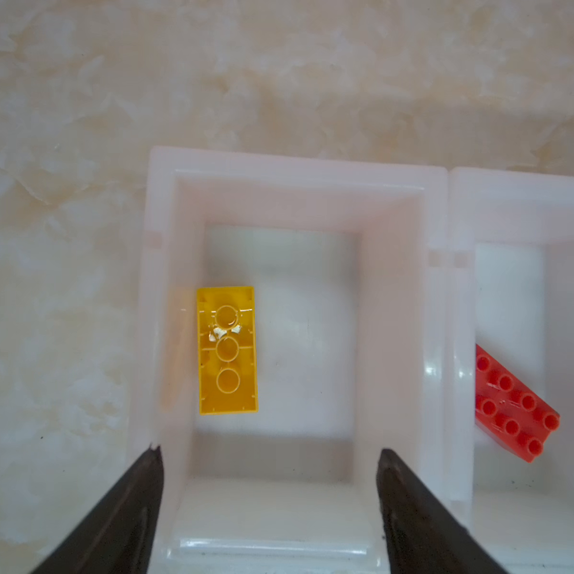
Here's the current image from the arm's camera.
Looking at the gripper, you'd find the red lego @ (516, 417) off to the right in this shot.
In the image, the sideways direction toward the yellow lego @ (226, 336) for the gripper is left.
